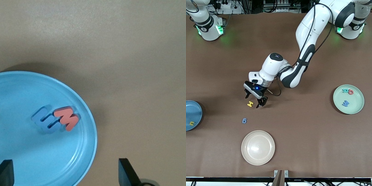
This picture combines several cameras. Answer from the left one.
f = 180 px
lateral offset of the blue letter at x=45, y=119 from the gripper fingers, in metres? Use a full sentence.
Taken left-right from the claw, the blue letter at x=45, y=119 is located 0.033 metres left.
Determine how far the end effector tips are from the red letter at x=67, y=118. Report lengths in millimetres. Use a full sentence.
The red letter at x=67, y=118 lies roughly 84 millimetres from the fingertips.
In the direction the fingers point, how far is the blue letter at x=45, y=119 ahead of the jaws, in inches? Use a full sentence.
Only counting the approach direction, the blue letter at x=45, y=119 is forward of the fingertip plane by 3.2 inches.
